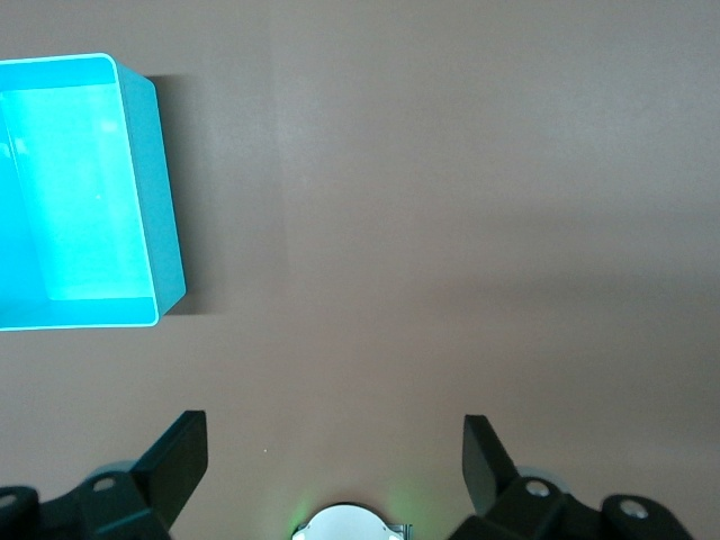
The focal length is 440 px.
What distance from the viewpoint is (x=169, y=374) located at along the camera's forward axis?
26.87 inches

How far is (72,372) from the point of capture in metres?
0.692

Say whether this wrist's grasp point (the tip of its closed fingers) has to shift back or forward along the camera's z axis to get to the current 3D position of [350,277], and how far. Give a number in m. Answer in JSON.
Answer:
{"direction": "forward", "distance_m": 0.462}

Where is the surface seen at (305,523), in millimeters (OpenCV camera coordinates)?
(-99, 424, 737)

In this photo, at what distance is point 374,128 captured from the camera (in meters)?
0.575

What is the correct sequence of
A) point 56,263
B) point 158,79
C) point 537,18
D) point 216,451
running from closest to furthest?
1. point 537,18
2. point 158,79
3. point 56,263
4. point 216,451

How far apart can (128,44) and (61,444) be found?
2.106 feet

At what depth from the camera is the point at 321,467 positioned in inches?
27.87

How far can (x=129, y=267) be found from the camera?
0.646 meters

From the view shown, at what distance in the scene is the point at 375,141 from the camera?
0.579 m

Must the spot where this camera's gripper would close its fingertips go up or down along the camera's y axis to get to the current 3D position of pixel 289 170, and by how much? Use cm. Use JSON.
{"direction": "up", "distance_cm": 20.5}

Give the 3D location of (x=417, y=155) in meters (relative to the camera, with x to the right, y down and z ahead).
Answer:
(0.072, -0.158, 0.580)

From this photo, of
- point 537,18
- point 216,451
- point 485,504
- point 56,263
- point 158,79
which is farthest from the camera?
point 216,451

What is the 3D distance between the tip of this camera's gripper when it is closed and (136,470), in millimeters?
71

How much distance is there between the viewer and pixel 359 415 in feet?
2.233

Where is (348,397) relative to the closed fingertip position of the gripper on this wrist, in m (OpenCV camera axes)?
(-0.013, 0.128, 0.510)

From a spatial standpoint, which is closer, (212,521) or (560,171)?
(560,171)

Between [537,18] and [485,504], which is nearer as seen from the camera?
[485,504]

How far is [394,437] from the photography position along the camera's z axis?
2.253 feet

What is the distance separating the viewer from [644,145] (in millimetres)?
561

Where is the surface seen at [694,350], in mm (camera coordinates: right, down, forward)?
(478, 109, 624)

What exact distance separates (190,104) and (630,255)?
0.633 metres

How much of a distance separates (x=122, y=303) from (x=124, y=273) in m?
0.044

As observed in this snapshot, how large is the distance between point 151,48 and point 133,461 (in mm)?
641

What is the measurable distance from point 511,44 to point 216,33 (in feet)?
1.231

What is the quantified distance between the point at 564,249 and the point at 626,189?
10.9 cm

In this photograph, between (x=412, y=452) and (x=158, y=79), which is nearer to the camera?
(x=158, y=79)
